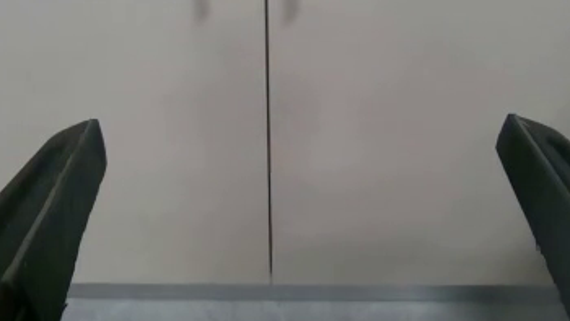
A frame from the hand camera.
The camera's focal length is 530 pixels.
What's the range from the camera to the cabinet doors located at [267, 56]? 54.2 centimetres.
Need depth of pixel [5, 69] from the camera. 54.3 centimetres.
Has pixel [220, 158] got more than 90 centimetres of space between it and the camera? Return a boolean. False
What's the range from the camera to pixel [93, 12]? 50.4 centimetres.
